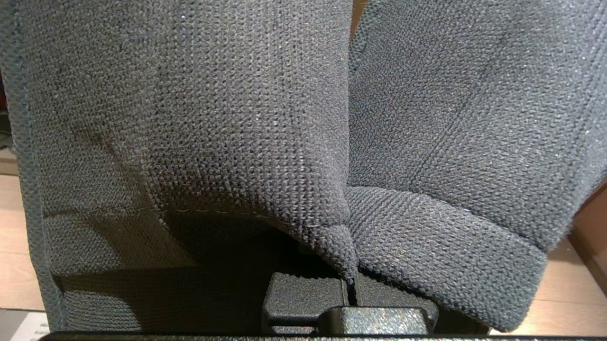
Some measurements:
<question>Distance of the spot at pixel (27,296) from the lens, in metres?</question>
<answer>0.692 metres.</answer>
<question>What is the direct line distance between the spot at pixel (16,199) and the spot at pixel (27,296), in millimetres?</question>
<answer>346 millimetres.</answer>
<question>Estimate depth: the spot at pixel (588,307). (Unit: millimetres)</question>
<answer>787 millimetres.</answer>
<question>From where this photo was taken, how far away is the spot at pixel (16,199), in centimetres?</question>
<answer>88.0 centimetres.</answer>
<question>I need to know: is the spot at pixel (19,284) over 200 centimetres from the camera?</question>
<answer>No.</answer>
